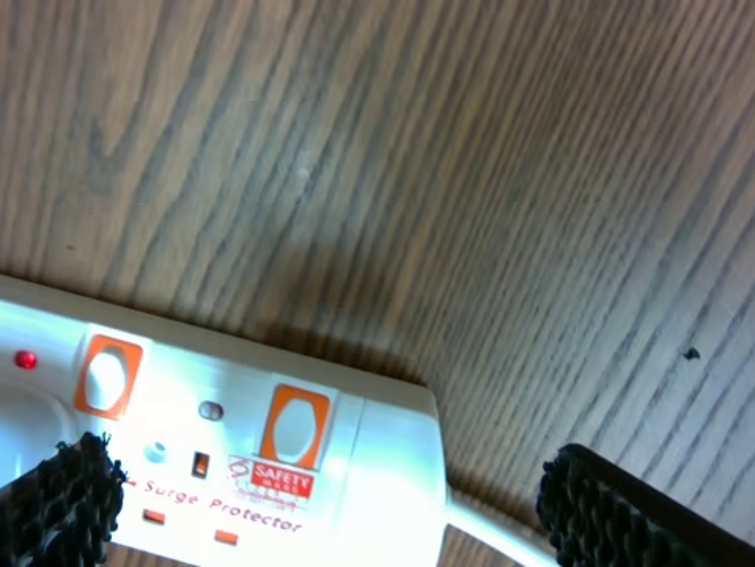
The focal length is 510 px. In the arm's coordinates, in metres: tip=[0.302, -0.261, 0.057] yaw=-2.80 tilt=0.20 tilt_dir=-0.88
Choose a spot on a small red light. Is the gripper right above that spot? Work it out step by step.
Small red light: at (24, 356)
Spot straight below the gripper: (358, 345)
Gap right in the image ~ -0.093 m
Gap up in the image ~ 0.002 m
Image right, in the arm's axes = (cos(yaw), sin(yaw)) = (cos(-2.80), sin(-2.80)) = (-0.942, -0.335)
Image up, in the arm's axes = (-sin(yaw), cos(yaw)) = (0.335, -0.942)
Move = gap right * image right + gap up * image up = -0.093 * (-0.942, -0.335) + 0.002 * (0.335, -0.942) = (0.088, 0.029) m
Goal = tip + move = (0.302, -0.261) + (0.088, 0.029) = (0.390, -0.232) m
Length of the move = sqrt(0.088**2 + 0.029**2) = 0.093 m
Lined up (within 0.02 m)? 0.093 >= 0.02, so no
